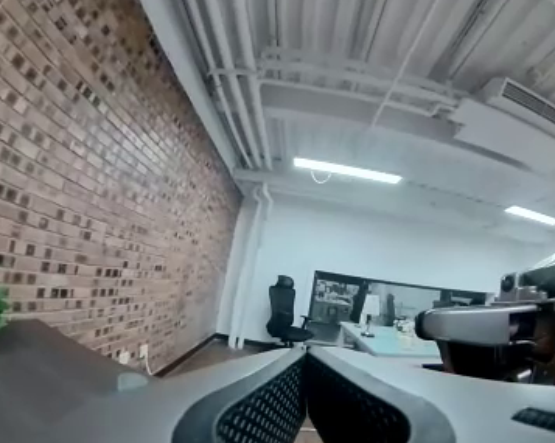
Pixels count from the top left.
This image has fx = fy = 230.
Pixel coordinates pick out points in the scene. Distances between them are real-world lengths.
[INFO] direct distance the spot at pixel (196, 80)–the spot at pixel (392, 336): 2.83 m
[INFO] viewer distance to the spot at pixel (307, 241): 3.63 m
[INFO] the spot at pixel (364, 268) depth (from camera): 3.56 m
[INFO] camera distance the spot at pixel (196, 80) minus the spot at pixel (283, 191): -1.64 m
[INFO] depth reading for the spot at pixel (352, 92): 1.62 m
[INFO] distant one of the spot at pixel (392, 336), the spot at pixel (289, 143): The spot at pixel (289, 143)
